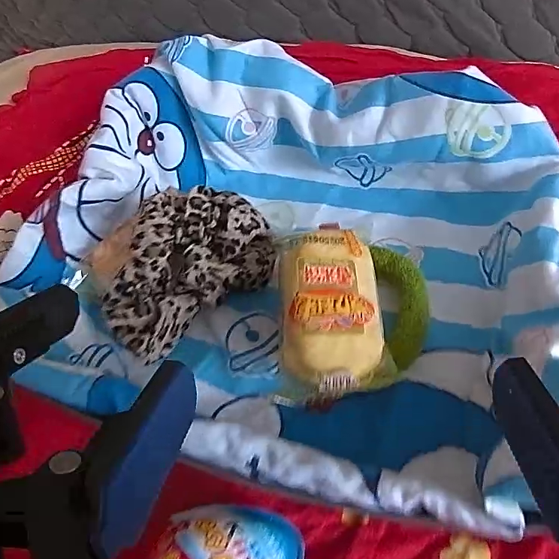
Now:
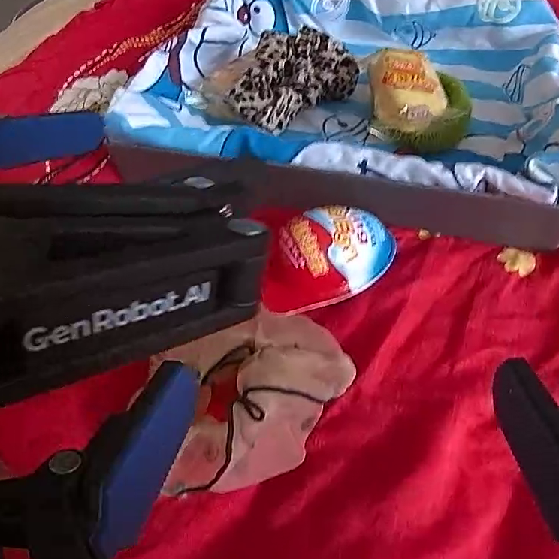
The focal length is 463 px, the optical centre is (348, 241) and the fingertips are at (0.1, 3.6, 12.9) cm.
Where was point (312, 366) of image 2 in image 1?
out of view
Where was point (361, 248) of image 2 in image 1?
out of view
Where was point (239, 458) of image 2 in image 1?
out of view
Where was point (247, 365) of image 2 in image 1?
out of view
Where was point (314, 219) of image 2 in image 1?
[187, 552]
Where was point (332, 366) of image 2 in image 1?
out of view
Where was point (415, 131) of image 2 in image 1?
[334, 395]
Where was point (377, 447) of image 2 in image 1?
out of view
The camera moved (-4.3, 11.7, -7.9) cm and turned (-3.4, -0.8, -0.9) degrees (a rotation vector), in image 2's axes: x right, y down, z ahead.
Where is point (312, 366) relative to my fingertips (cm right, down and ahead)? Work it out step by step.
Match in image 1: out of view, so can't triangulate
Depth by eye: about 18.1 cm
Right of the camera = (x - centre x) * depth / focal length = (312 - 348) * 18.1 / 463 = -1.4 cm
Down from the camera = (y - centre y) * depth / focal length = (366 - 241) * 18.1 / 463 = 4.9 cm
From the fingertips = (right, down, depth) - fingertips = (-1.4, 4.9, 18.1) - (0.1, 3.6, 12.9) = (-1.5, 1.3, 5.2) cm
If I closed now, would that point be between the fingertips? no
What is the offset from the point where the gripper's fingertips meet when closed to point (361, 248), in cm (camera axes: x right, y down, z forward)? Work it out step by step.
Match in image 1: out of view, so can't triangulate
Depth by eye: about 22.1 cm
Right of the camera = (x - centre x) * depth / focal length = (361 - 348) * 22.1 / 463 = 0.6 cm
Down from the camera = (y - centre y) * depth / focal length = (248 - 241) * 22.1 / 463 = 0.3 cm
From the fingertips = (right, down, depth) - fingertips = (0.6, 0.3, 22.1) - (0.1, 3.6, 12.9) = (0.5, -3.3, 9.2) cm
If I closed now, would that point be between the fingertips? no
